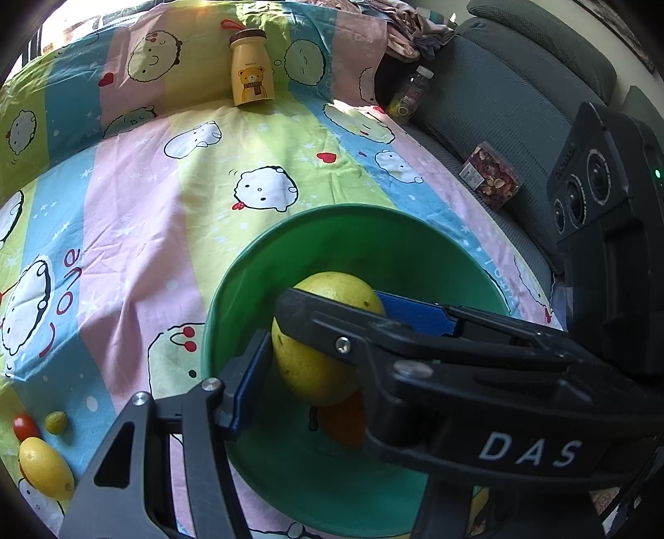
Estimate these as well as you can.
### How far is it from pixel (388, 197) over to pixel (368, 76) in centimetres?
approximately 40.5 cm

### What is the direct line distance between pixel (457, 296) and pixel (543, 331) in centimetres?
approximately 11.1 cm

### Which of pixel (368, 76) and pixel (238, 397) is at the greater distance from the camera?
pixel (368, 76)

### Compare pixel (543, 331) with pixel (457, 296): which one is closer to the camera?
pixel (543, 331)

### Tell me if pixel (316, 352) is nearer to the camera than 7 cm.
nope

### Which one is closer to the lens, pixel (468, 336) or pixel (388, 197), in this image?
pixel (468, 336)

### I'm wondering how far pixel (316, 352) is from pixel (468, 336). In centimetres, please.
approximately 7.8 cm

